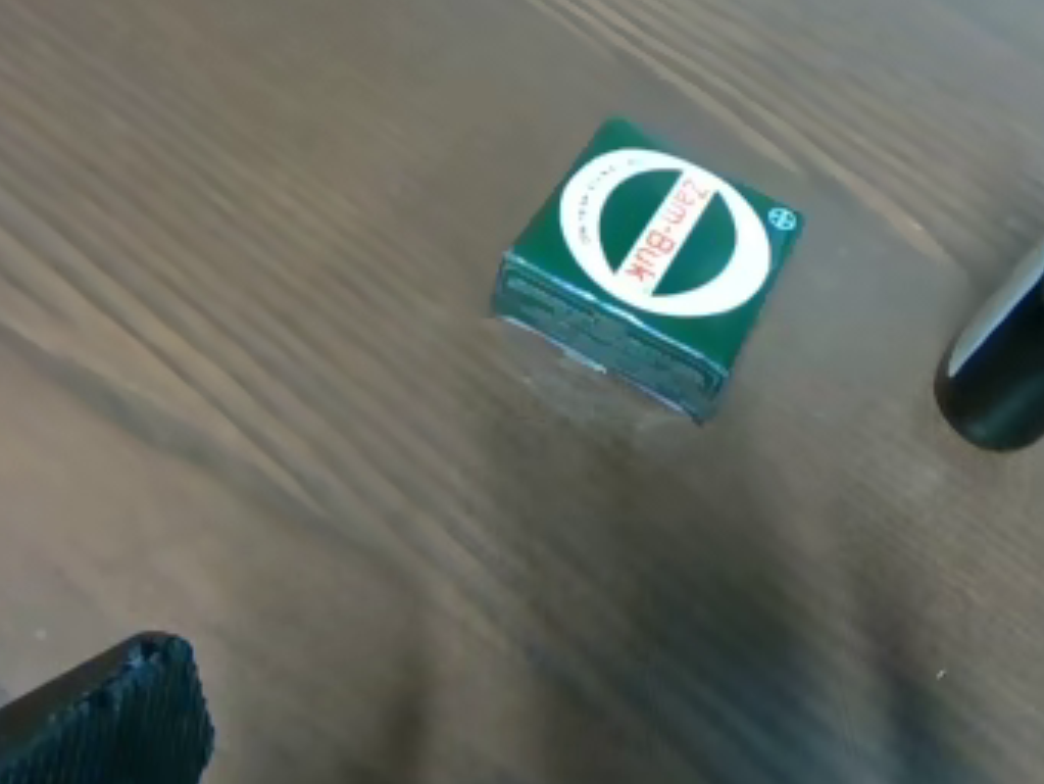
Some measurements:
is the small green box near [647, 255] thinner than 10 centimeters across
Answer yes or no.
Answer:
Yes
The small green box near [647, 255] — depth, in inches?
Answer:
9.9 inches
